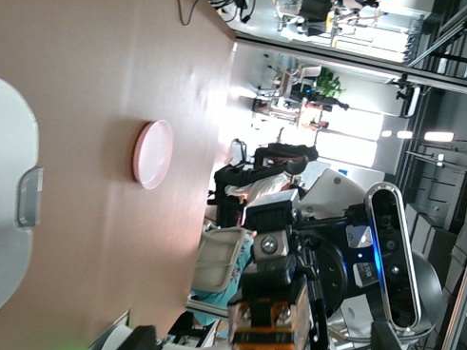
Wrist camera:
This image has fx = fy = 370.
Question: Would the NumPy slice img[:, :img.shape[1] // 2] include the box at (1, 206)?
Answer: yes

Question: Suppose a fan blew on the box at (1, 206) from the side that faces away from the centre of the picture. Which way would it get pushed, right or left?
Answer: right

